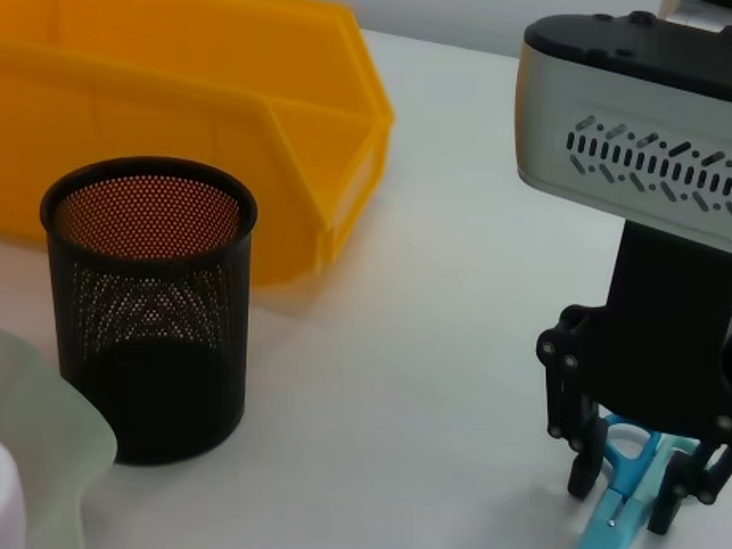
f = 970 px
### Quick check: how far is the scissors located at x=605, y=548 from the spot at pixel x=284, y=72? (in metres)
about 0.328 m

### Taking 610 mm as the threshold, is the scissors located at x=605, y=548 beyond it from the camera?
no

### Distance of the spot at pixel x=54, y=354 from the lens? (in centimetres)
about 45.9 cm

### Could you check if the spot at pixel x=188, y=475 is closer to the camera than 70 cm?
yes

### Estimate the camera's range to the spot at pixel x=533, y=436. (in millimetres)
about 445 mm

